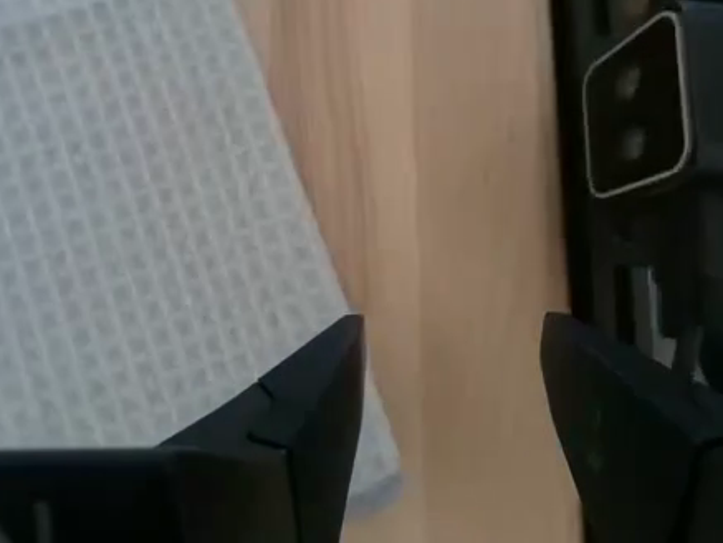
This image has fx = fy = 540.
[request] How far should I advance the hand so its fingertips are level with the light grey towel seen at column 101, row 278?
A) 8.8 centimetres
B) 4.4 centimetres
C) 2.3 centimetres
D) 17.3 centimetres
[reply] B)
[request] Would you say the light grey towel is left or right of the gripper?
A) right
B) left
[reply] B)
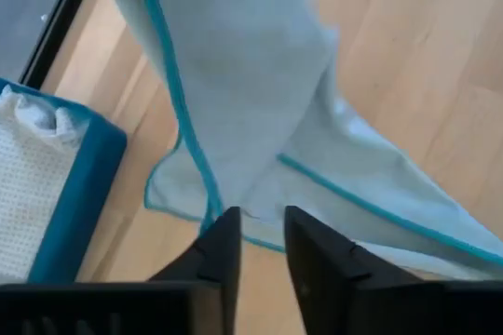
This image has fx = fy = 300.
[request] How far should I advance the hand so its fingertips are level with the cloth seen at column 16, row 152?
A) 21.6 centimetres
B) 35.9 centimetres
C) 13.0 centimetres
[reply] A)
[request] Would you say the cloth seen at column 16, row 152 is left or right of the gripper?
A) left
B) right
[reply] A)
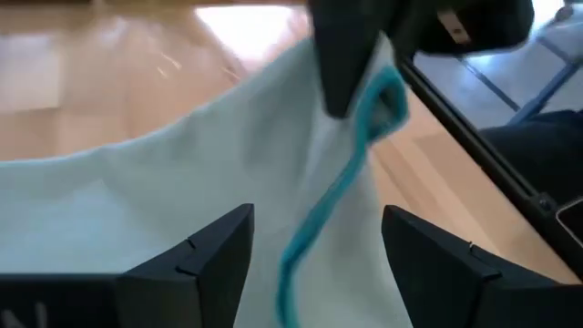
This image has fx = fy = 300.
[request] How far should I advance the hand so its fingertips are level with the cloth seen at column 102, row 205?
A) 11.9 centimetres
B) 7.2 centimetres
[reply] B)
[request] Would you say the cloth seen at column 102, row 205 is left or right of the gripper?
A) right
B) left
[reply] B)
